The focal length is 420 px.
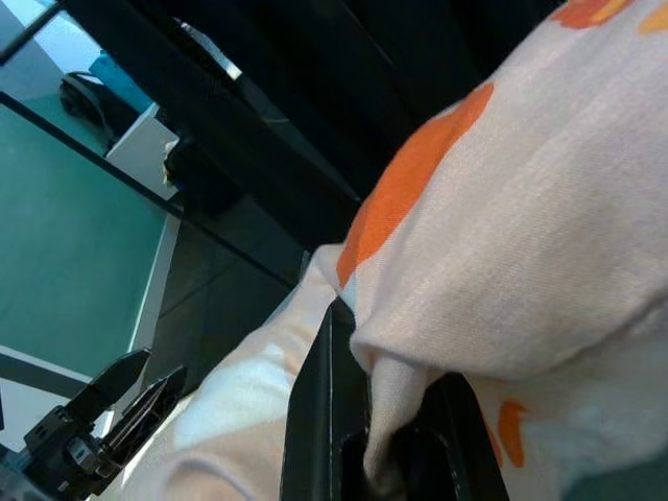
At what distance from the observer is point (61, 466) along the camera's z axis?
274 millimetres

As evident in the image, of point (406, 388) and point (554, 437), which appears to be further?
point (554, 437)

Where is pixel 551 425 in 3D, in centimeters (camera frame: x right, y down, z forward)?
(5.2, 4.2, 9.9)

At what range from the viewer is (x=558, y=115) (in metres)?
0.062

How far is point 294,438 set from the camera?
6.6cm

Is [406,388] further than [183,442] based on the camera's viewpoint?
No

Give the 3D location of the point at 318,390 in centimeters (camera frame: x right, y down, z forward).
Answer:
(-0.3, 2.4, 6.9)

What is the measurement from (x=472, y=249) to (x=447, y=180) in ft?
0.047

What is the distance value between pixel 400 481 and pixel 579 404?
49mm

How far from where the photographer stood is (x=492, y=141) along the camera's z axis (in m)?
0.066

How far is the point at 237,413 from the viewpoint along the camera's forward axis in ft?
0.358

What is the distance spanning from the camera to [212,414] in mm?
111

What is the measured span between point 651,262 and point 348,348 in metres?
0.048

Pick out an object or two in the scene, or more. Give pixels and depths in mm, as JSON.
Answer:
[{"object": "pinched cloth", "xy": [397, 407], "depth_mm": 61}]

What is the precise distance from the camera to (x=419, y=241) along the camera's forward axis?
6.5cm

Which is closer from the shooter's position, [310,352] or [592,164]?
[592,164]

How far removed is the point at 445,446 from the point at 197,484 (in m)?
0.066

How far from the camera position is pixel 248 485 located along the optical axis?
0.093 m
